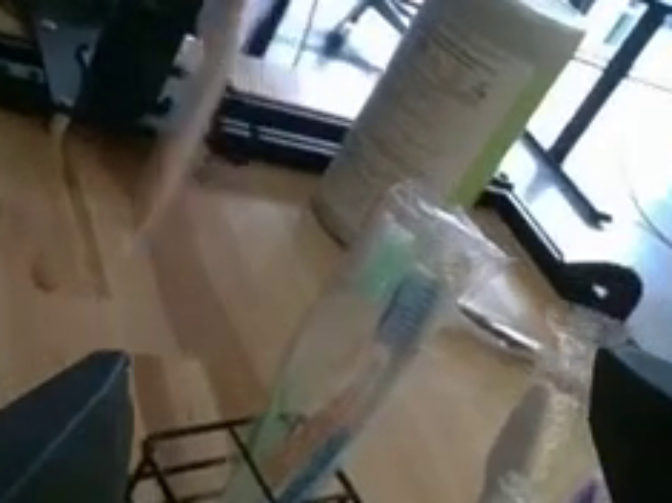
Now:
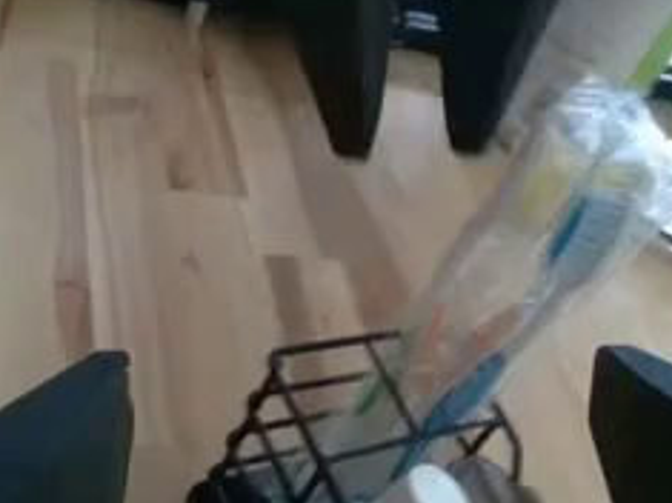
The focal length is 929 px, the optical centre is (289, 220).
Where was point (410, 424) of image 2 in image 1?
[271, 500]
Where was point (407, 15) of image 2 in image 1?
[259, 130]
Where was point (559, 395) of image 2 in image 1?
[402, 479]
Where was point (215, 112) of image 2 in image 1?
[79, 219]
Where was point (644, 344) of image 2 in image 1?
[477, 430]
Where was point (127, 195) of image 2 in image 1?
out of view
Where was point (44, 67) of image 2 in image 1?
out of view
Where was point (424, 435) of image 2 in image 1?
out of view
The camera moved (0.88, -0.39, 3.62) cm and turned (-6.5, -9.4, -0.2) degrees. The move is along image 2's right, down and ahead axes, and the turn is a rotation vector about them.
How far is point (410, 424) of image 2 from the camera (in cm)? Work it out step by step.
Same point in image 1: (271, 500)
Lens distortion: small
Corrected for the turn = (271, 500) rotated by (6.5, 9.4, 0.2) degrees = (422, 391)
Shift in y = 391 − 424 = -33 px
Pixels from centre = 391 − 220 = 171 px
Depth = (focal length × move down − pixels from centre × move ahead) ÷ shift = (929 × (-0.39) − 171 × 3.62) ÷ (-33) = (-362.31 − 619.02) ÷ (-33) = -981.33 ÷ (-33) = 29.7 cm
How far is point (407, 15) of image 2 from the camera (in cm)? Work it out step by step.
Same point in image 1: (259, 130)
Lens distortion: small
Corrected for the turn = (259, 130) rotated by (6.5, 9.4, 0.2) degrees = (414, 21)
Shift in x = 414 − 407 = 7 px, too small to triangulate
Depth by eye ≈ 67.1 cm
